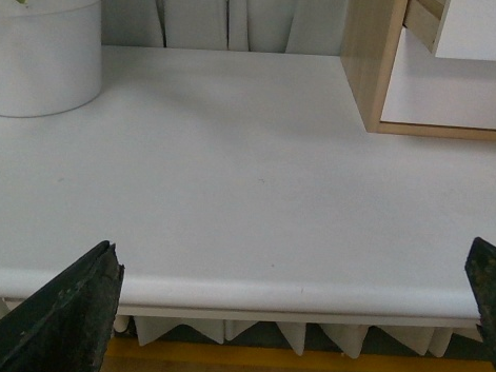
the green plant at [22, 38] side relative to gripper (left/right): left
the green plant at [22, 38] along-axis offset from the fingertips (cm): 34.8
